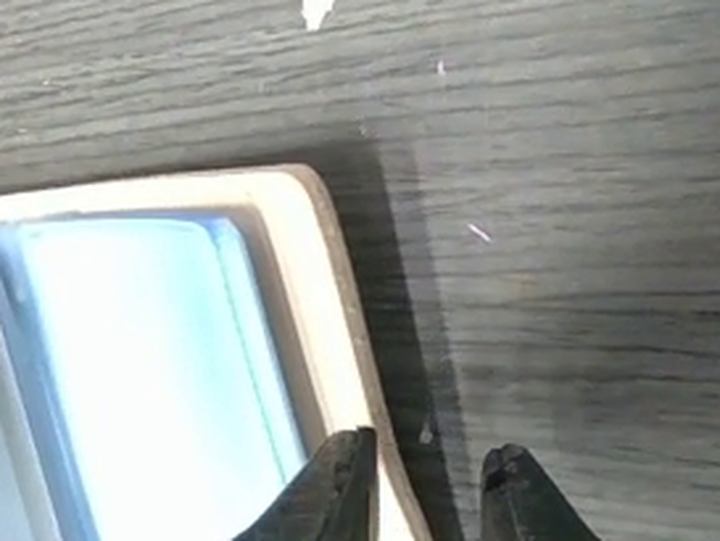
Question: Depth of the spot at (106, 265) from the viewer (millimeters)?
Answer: 181

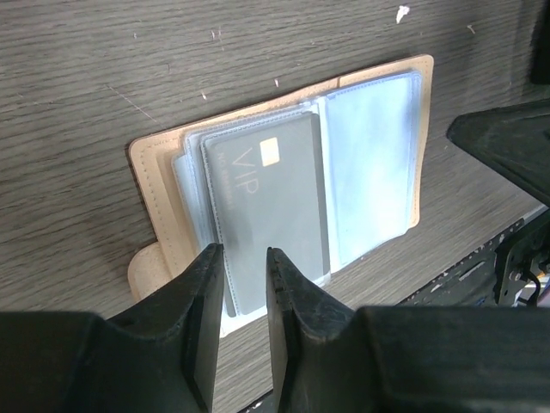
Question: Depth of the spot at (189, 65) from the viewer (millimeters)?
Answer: 134

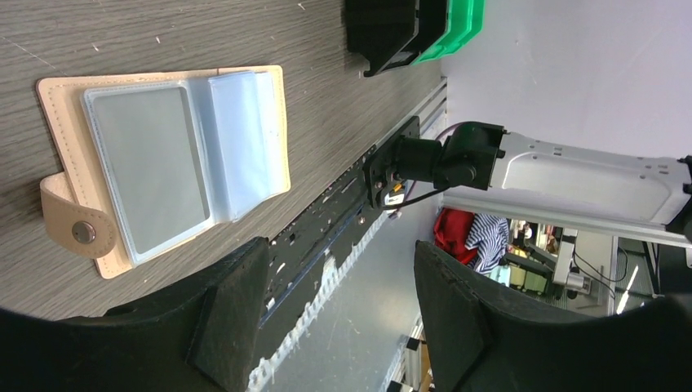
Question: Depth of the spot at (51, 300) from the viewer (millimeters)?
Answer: 170

